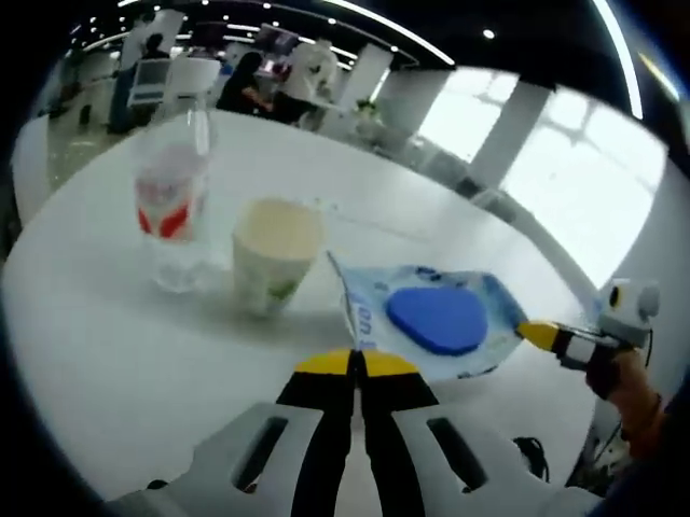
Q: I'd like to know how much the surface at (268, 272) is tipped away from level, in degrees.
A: 85 deg.
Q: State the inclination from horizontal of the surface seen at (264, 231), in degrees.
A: 3 deg.
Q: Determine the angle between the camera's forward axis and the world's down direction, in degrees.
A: 54 deg.
